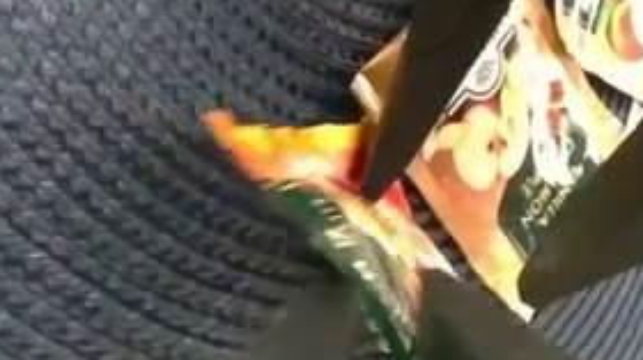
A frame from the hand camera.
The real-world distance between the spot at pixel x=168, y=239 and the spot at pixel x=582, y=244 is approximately 86 mm.
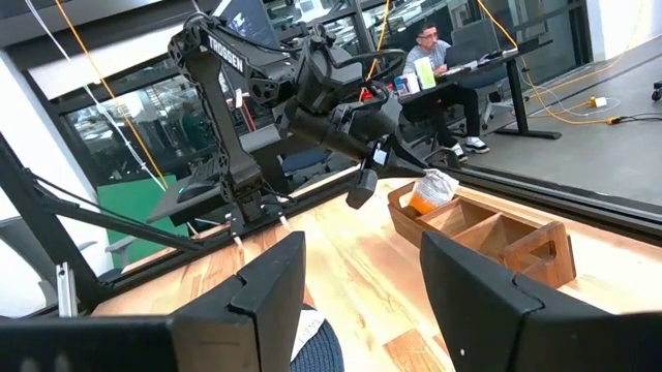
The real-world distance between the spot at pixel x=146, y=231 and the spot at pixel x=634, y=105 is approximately 3838 mm.
